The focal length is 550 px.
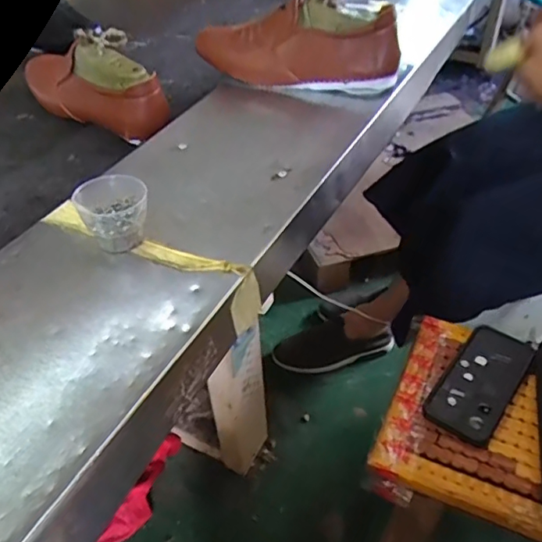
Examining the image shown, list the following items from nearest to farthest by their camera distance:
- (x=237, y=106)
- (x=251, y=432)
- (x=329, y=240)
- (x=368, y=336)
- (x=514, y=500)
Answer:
(x=514, y=500) < (x=237, y=106) < (x=251, y=432) < (x=368, y=336) < (x=329, y=240)

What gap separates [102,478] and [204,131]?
42.5 cm

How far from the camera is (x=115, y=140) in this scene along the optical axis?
747 mm

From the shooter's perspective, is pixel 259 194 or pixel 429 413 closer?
pixel 259 194

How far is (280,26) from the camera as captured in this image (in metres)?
0.70

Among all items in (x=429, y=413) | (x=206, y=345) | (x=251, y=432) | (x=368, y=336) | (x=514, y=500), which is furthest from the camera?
(x=368, y=336)

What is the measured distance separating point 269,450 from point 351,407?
0.21m

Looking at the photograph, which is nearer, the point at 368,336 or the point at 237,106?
the point at 237,106

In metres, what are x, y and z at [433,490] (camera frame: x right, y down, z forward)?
(0.175, 0.236, 0.585)

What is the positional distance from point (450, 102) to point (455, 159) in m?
1.32

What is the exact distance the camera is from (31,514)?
1.094ft

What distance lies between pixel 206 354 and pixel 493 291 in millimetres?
657

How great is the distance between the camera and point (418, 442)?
2.019ft

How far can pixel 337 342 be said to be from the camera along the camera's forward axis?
132.4 centimetres

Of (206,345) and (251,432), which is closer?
(206,345)

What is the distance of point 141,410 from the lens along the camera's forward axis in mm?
386

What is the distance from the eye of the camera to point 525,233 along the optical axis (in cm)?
83.4

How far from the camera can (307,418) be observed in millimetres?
1184

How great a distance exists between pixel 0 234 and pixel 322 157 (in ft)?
1.19

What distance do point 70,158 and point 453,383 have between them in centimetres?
55.2

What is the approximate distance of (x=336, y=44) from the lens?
69.9 cm

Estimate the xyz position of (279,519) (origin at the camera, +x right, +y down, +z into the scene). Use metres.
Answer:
(0.017, 0.471, 1.026)

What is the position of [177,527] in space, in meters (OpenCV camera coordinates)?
(-0.175, 0.482, 1.018)
